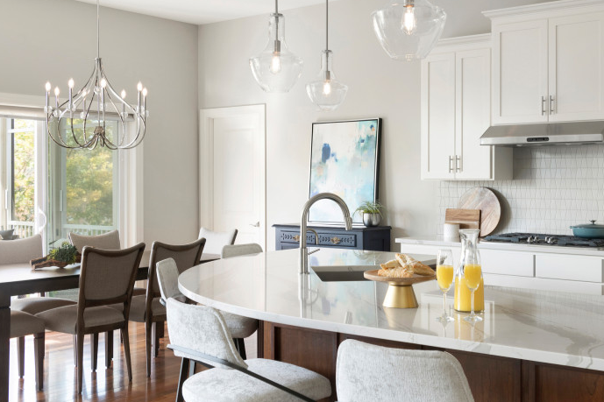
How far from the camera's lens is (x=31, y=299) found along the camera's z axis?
518cm

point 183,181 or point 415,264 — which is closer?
point 415,264

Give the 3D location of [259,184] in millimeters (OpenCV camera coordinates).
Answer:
(-409, -161, 6951)

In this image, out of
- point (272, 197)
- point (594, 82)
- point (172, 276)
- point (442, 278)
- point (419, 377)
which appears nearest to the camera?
point (419, 377)

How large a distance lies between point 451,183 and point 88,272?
2801mm

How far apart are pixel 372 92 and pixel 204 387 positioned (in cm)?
404

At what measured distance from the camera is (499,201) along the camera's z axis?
17.6ft

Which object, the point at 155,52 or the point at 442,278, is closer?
the point at 442,278

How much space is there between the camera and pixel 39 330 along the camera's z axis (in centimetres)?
451

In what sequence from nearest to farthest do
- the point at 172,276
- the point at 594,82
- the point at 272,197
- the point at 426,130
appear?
the point at 172,276
the point at 594,82
the point at 426,130
the point at 272,197

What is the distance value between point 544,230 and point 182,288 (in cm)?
318

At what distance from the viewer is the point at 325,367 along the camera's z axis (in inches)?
105

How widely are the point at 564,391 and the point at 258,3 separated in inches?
199

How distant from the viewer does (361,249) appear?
5725 mm

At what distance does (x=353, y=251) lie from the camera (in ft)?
13.8

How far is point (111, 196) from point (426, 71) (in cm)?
330

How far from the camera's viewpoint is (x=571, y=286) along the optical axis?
452 centimetres

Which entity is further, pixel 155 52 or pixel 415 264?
pixel 155 52

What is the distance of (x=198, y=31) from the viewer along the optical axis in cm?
744

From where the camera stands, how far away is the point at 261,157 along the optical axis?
6.93 meters

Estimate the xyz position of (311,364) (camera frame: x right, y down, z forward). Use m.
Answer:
(0.04, 0.61, 2.71)

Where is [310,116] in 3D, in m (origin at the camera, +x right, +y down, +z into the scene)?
(0.08, -0.78, 6.58)

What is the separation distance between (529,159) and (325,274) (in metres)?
2.60
